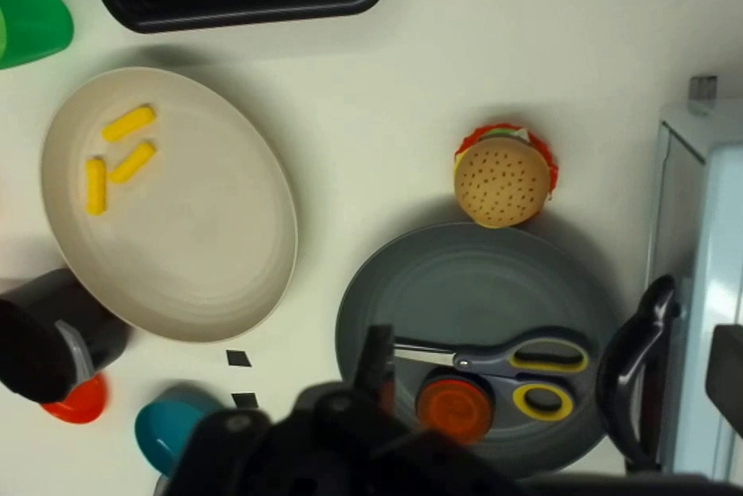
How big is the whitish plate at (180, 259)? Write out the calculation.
True size ~ 24.6 cm
Edge pixels: (65, 102), (272, 310)
Size in pixels = sqrt((272 - 65)**2 + (310 - 102)**2) = 293 px
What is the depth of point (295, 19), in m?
0.439
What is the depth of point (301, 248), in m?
0.530
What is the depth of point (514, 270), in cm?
48.3
